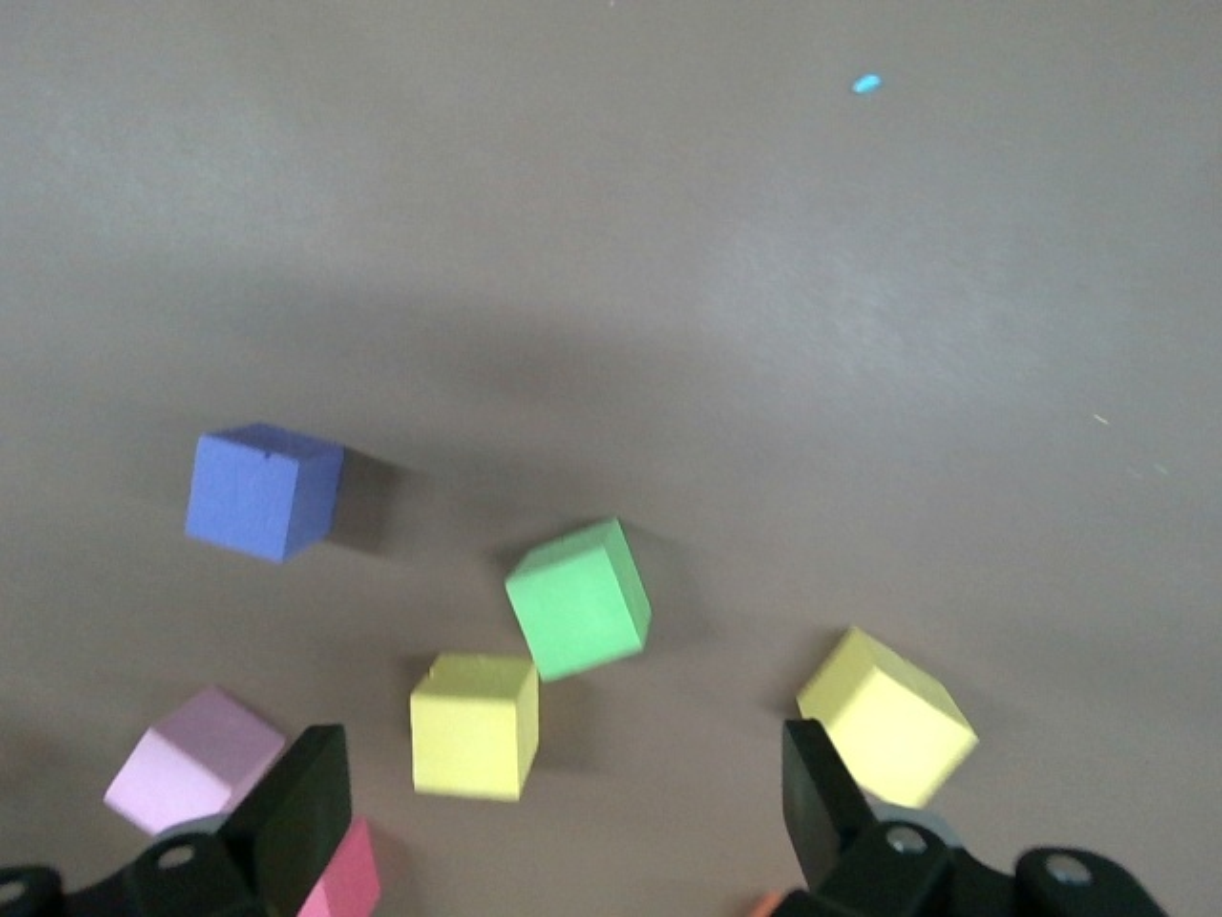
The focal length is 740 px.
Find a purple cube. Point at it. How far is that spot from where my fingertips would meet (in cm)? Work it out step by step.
Where the fingertips would meet: pixel (566, 730), depth ~ 16.4 cm
Purple cube: pixel (264, 482), depth ~ 39.9 cm
Ahead = object depth - fingertip depth = 39.9 - 16.4 = 23.5 cm
Right of the fingertips ~ -17.9 cm
Down from the fingertips ~ -4.8 cm
Straight-line distance = sqrt(ahead**2 + right**2 + down**2) = sqrt(23.5**2 + (-17.9)**2 + (-4.8)**2) = 29.9 cm
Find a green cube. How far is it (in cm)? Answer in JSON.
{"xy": [579, 600], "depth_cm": 39.1}
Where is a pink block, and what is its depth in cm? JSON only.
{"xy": [201, 759], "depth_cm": 44.1}
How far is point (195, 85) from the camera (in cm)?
42.1
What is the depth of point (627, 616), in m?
0.389
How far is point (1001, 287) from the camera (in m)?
0.393
